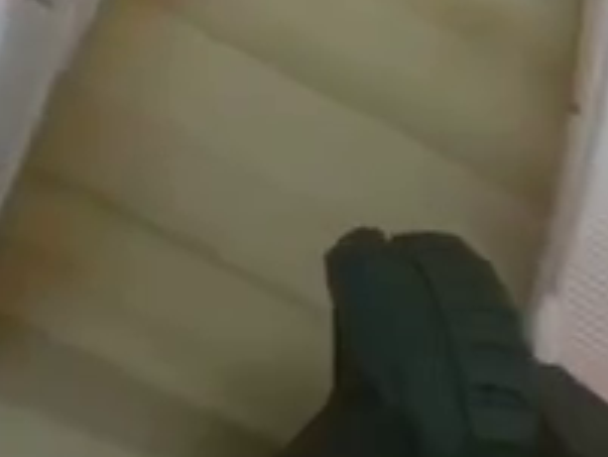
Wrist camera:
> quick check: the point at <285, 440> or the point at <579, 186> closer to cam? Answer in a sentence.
The point at <579, 186> is closest.
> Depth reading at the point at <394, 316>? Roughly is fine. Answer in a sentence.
The depth is 4 in.
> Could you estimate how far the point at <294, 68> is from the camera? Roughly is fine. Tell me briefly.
7 in or so.
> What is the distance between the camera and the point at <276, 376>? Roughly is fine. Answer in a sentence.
It's 8 in away.
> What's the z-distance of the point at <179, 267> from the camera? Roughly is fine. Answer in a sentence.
The camera is 8 in from the point at <179, 267>.
